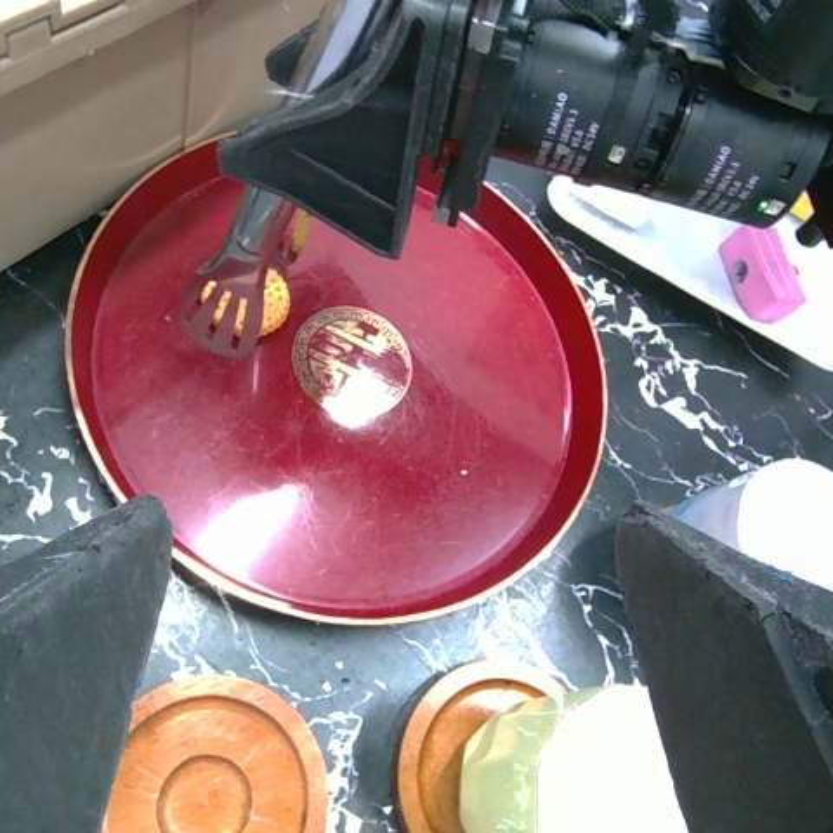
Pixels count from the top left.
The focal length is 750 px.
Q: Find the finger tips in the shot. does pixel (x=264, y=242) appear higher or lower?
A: higher
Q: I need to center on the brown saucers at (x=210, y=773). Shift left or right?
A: left
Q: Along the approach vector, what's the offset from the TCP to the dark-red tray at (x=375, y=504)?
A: 14.4 centimeters
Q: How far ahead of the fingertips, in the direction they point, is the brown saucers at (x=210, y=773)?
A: 1.1 centimeters
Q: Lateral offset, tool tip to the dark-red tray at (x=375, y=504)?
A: 1.2 centimeters to the left
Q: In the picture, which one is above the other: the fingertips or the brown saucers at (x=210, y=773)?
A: the fingertips
